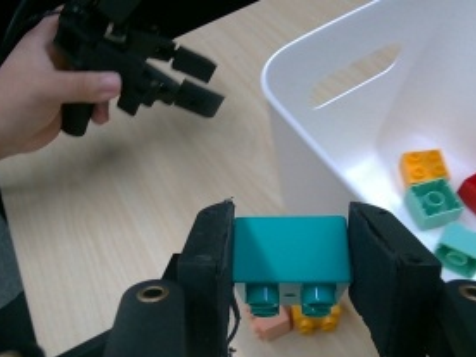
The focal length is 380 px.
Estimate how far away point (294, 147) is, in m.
0.20
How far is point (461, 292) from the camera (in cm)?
6.9
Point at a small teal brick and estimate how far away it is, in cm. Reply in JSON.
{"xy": [463, 249], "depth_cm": 25.7}
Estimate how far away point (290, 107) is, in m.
0.25
